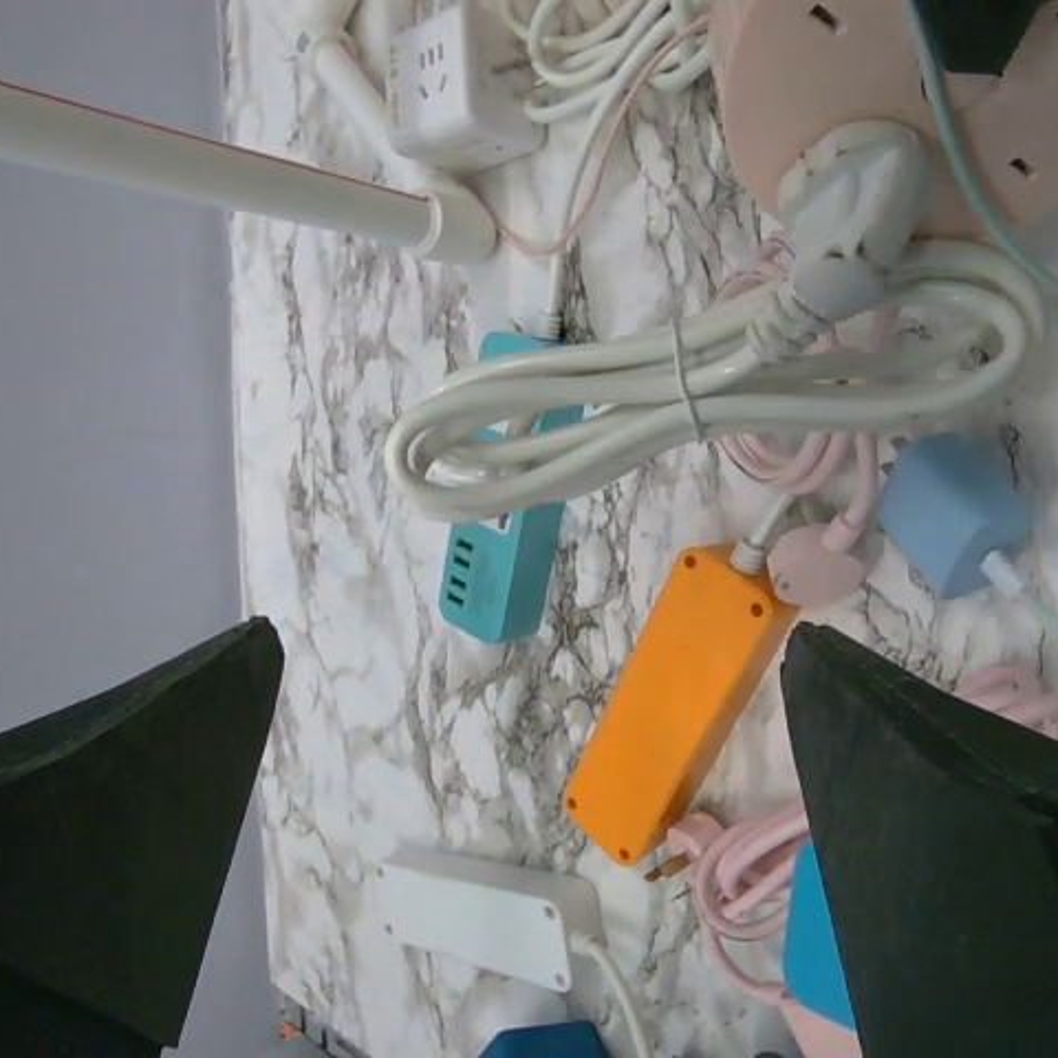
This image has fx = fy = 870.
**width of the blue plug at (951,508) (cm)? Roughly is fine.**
4 cm.

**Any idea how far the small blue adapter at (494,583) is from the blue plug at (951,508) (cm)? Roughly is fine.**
23 cm.

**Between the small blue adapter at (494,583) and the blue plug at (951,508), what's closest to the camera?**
The blue plug.

